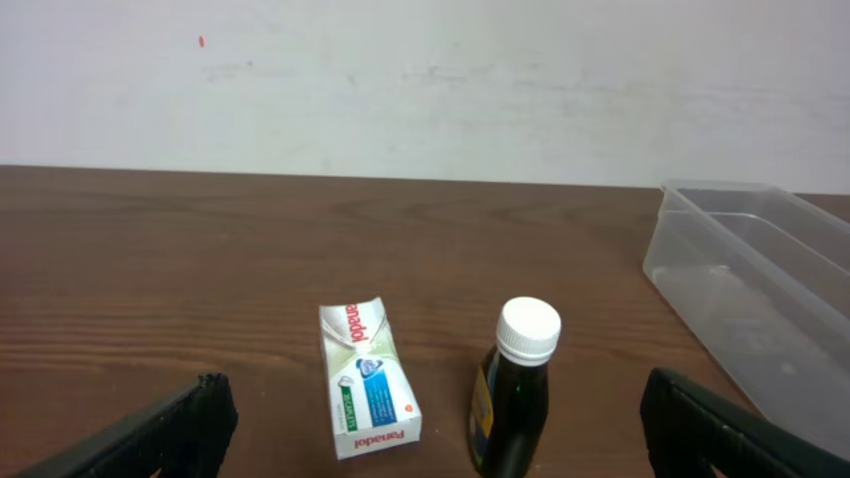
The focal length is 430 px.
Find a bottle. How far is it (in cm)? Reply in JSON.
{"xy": [509, 409], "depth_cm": 22.0}
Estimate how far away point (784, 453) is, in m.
0.06
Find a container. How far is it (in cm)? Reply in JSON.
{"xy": [748, 260], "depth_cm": 30.8}
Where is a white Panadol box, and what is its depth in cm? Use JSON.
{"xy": [376, 416], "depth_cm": 24.8}
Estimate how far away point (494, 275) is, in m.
0.43
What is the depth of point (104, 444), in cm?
6.2
